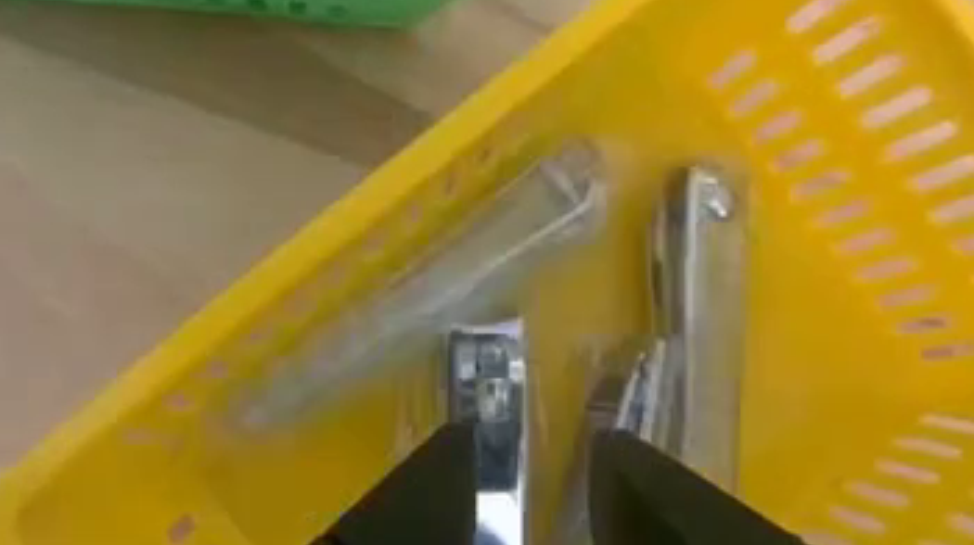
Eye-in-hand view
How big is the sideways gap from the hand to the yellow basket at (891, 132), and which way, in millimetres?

right by 62 mm

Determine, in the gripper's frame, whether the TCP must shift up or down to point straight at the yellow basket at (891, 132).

up

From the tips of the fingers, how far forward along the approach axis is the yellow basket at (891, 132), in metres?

0.058 m

